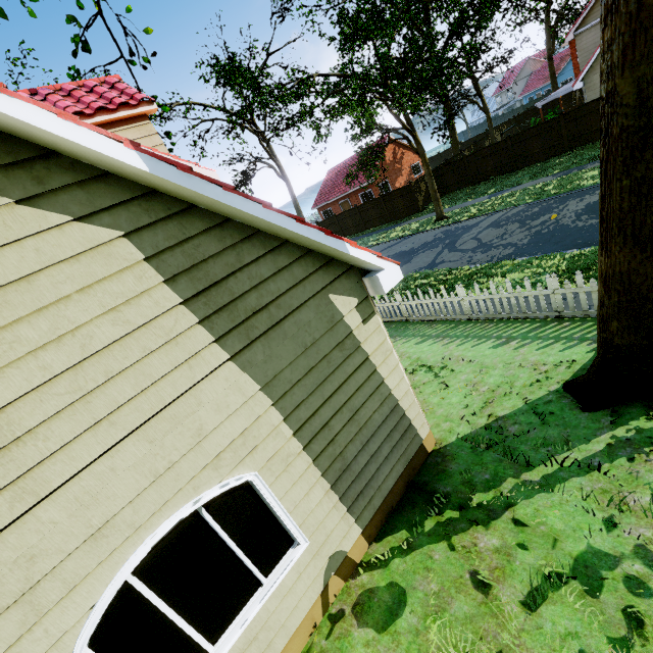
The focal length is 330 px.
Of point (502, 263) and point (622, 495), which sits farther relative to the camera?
point (502, 263)

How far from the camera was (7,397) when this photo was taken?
244 cm

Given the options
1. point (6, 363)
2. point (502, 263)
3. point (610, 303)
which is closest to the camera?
point (6, 363)

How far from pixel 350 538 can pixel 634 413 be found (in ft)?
14.7

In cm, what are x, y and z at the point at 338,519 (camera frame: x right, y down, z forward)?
(16, 261, 441)

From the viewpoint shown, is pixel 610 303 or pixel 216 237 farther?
pixel 610 303

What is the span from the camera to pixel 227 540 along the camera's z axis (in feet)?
11.5

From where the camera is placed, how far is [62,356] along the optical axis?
2.65 metres

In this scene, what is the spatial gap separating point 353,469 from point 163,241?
374 centimetres

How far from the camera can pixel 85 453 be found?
2732 millimetres

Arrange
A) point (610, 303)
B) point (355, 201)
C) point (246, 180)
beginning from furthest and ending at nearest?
point (246, 180) → point (355, 201) → point (610, 303)

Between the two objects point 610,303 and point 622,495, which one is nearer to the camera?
point 622,495

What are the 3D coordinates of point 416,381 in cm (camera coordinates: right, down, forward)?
(214, 129, 773)

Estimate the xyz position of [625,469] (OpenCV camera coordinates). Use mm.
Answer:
(3830, 1833, 4176)

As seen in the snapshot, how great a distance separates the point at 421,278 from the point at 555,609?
1163 centimetres

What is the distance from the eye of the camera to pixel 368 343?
15.8ft

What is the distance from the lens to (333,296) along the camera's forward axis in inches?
174

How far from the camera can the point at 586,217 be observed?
11.8 m

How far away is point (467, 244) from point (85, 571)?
53.1ft

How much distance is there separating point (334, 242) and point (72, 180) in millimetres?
2574

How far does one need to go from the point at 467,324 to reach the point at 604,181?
5.19 m

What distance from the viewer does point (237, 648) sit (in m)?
3.52

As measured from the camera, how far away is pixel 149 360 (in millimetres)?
3041
